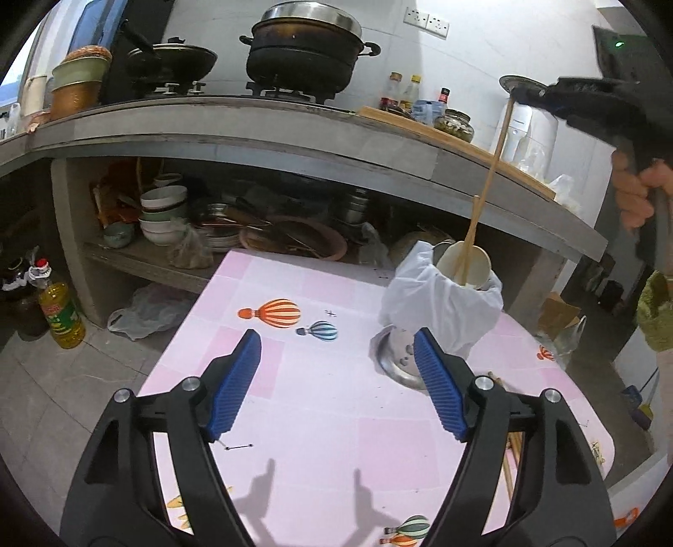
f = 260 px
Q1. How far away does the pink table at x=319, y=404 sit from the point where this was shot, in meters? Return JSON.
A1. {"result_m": 0.272}

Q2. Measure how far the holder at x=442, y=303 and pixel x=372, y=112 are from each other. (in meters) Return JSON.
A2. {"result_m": 0.292}

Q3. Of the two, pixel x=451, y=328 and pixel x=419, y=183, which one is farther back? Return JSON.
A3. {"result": "pixel x=419, y=183"}

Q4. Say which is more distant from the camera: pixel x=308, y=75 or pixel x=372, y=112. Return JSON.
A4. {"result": "pixel x=308, y=75"}

